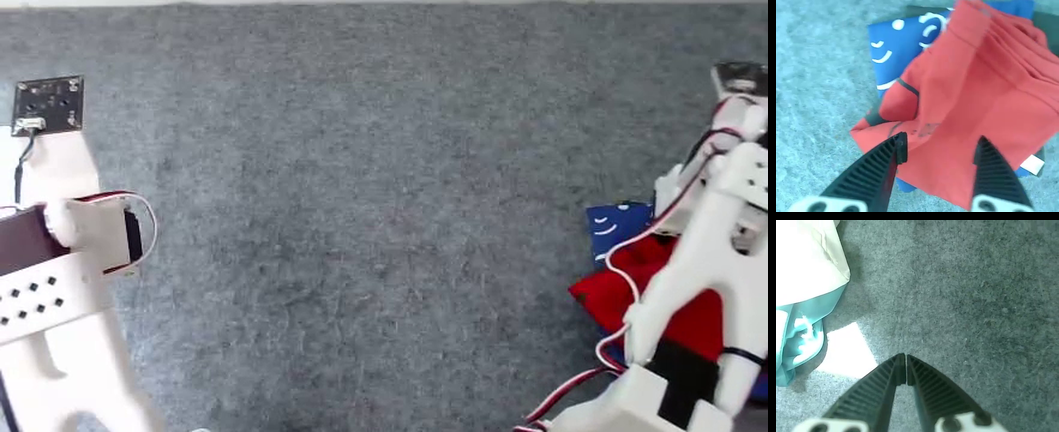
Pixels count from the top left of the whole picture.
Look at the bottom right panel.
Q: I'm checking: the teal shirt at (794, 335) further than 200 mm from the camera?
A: Yep.
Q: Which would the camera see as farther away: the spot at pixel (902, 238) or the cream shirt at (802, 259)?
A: The spot at pixel (902, 238).
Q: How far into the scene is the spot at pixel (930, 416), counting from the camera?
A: 80 mm.
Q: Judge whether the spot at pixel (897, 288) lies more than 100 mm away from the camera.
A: Yep.
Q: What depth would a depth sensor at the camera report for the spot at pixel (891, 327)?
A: 255 mm.
